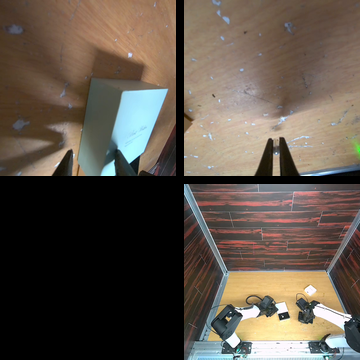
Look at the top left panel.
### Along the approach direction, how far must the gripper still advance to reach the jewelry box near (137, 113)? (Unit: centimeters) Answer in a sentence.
The along-axis distance from the fingertips to the jewelry box near (137, 113) works out to 1.3 centimeters.

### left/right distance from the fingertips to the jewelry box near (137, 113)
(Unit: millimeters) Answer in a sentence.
The TCP must translate sideways to align with the jewelry box near (137, 113), by 42 millimeters to the right.

